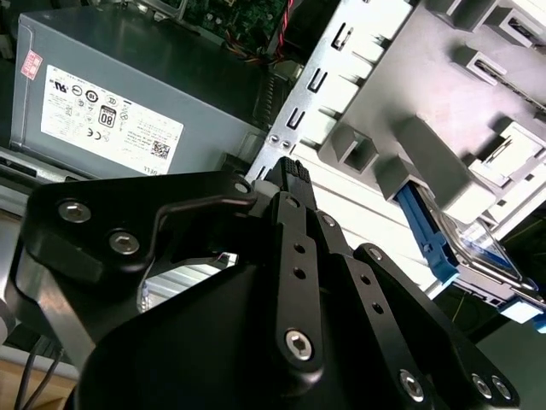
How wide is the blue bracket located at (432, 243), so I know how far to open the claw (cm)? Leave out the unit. 2.1
